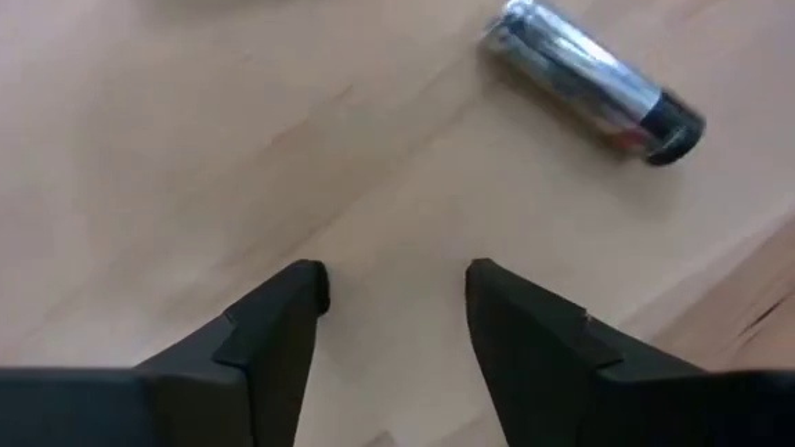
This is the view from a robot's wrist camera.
Looking through the camera, the silvery battery is about 93 millimetres away.
